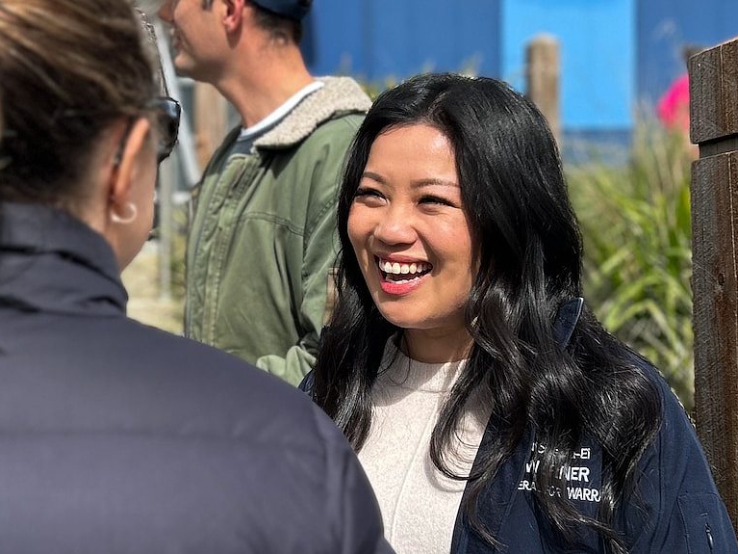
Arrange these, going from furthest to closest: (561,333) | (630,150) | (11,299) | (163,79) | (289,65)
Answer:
(630,150) → (289,65) → (561,333) → (163,79) → (11,299)

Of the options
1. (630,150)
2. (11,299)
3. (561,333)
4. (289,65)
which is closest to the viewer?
(11,299)

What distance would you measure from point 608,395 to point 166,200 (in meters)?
5.91

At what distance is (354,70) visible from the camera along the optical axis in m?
10.0

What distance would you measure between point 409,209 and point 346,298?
36 cm

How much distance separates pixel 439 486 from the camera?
6.68ft

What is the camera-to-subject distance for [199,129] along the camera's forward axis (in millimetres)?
8273

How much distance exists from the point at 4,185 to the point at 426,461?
1.15 meters

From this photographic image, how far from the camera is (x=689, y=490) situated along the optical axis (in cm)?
184

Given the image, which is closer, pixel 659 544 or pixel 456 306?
pixel 659 544

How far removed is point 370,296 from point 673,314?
11.2 feet

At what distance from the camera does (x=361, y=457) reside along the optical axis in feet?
7.22

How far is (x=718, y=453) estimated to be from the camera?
207 cm

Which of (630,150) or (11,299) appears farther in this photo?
(630,150)

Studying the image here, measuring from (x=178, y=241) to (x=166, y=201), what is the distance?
0.30 meters

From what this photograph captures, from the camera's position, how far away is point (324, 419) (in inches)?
47.9

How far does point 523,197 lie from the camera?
2.14 meters

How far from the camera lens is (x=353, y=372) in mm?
2324

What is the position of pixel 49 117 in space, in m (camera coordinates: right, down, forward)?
(-0.33, -0.16, 1.12)

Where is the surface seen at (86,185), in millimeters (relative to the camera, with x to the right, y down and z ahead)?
(-307, -99, 1186)

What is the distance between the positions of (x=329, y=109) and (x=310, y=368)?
763mm

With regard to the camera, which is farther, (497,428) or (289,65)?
(289,65)

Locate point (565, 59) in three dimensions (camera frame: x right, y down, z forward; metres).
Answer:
(1.84, -2.04, 10.31)
